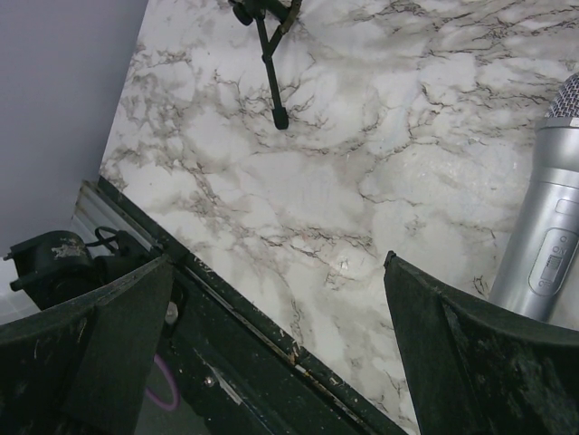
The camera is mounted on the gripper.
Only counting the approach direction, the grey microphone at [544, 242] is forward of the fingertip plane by 3.2 cm.
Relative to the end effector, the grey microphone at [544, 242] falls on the right.
